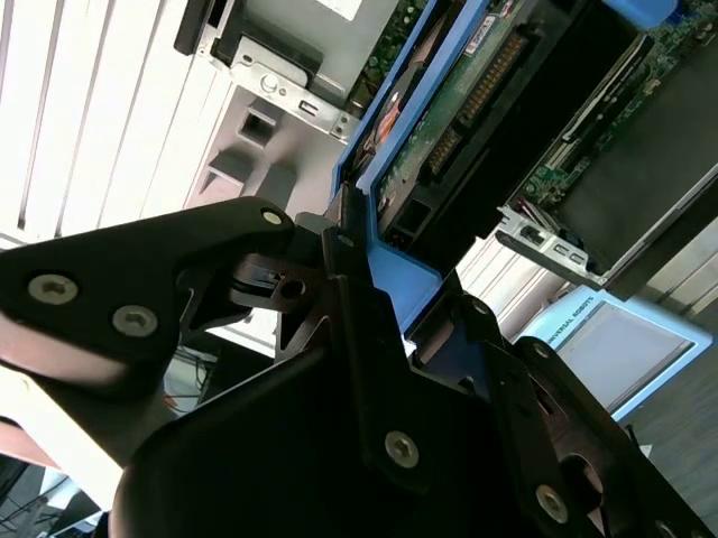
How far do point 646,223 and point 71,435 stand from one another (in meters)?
0.36

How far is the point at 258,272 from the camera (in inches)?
4.20

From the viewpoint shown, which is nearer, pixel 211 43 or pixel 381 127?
pixel 381 127

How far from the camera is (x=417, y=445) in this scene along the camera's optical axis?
68mm

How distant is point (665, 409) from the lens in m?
1.89

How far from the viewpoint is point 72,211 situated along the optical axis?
0.49 m

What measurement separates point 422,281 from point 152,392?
0.277 feet

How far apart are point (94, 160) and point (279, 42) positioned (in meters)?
0.30

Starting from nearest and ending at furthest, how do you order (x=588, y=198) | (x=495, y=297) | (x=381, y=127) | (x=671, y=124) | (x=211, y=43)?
(x=381, y=127), (x=211, y=43), (x=671, y=124), (x=588, y=198), (x=495, y=297)

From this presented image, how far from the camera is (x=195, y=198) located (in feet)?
1.56

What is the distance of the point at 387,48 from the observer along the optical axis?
390mm

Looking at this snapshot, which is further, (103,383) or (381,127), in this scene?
(381,127)

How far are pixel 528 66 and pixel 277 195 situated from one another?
1.048 ft

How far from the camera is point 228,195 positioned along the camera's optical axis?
1.541ft

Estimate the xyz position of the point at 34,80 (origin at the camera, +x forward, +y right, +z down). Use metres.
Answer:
(0.420, -0.309, -0.178)

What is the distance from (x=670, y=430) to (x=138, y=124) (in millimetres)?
2377

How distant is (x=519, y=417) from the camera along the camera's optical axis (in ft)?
0.28

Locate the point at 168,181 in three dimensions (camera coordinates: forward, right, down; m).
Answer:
(0.473, -0.202, -0.091)

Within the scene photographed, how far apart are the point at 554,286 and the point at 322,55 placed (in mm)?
405

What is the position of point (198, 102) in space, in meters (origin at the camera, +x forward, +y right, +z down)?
(0.431, -0.156, -0.160)

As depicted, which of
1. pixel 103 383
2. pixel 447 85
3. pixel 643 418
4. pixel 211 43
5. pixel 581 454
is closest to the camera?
pixel 103 383

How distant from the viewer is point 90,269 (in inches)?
2.84

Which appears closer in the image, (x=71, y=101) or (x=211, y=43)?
(x=211, y=43)
